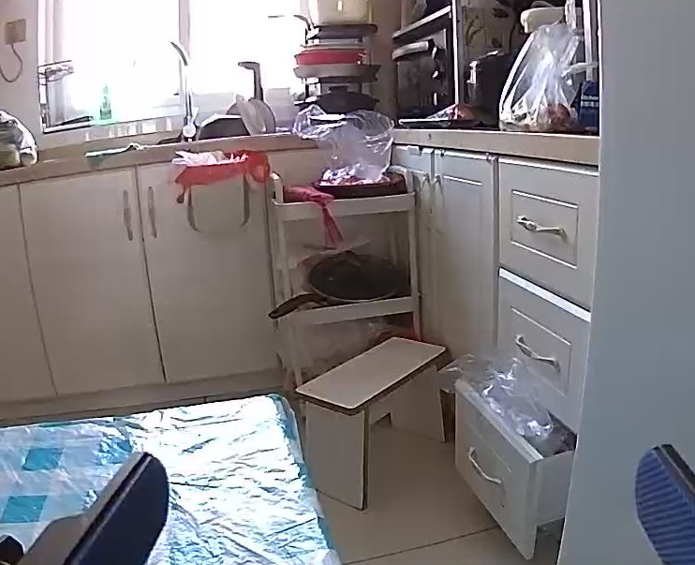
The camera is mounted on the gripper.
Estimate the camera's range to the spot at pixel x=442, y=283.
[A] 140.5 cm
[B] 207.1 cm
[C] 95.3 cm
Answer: [A] 140.5 cm
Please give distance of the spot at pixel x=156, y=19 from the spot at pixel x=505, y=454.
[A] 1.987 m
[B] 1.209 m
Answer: [A] 1.987 m
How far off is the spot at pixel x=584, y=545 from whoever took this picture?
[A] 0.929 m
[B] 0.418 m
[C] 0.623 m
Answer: [C] 0.623 m
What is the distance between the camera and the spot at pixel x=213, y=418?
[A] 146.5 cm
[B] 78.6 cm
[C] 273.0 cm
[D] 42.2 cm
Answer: [B] 78.6 cm
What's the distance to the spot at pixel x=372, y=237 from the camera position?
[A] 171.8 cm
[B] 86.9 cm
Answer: [A] 171.8 cm
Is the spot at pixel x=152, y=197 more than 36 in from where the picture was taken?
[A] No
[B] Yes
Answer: [B] Yes
